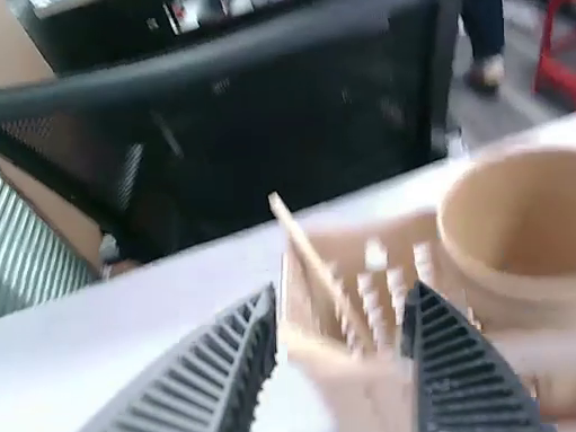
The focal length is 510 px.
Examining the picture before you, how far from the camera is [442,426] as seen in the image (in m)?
0.082

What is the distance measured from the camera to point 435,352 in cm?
9.9

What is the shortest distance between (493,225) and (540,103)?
157.0 centimetres

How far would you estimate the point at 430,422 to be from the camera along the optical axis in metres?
0.083

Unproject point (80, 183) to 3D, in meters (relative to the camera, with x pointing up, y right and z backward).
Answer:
(0.038, -0.236, -0.590)

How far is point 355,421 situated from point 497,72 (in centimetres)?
165.4

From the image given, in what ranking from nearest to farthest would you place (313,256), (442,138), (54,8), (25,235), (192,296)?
(313,256) < (192,296) < (442,138) < (25,235) < (54,8)

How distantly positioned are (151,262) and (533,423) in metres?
0.676

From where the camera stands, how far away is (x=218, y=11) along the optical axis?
47.31 inches

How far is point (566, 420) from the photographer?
0.234m

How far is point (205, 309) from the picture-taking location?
0.445 meters

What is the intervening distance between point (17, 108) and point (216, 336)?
40.5 cm

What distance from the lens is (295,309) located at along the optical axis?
0.747 ft

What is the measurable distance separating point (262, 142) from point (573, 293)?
16.88 inches

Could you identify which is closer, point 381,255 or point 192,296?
point 381,255

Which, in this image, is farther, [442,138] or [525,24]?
[525,24]

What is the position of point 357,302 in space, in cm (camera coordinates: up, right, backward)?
(-4.8, 3.9, -28.4)

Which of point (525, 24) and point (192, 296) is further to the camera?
point (525, 24)

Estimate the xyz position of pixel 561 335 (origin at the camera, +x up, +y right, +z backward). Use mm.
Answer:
(-43, 98, -181)

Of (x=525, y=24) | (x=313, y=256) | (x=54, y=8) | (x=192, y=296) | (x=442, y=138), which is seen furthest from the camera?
(x=525, y=24)

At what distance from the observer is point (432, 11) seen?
43.9 centimetres

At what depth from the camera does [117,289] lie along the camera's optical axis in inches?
19.58

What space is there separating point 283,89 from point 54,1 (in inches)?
42.76
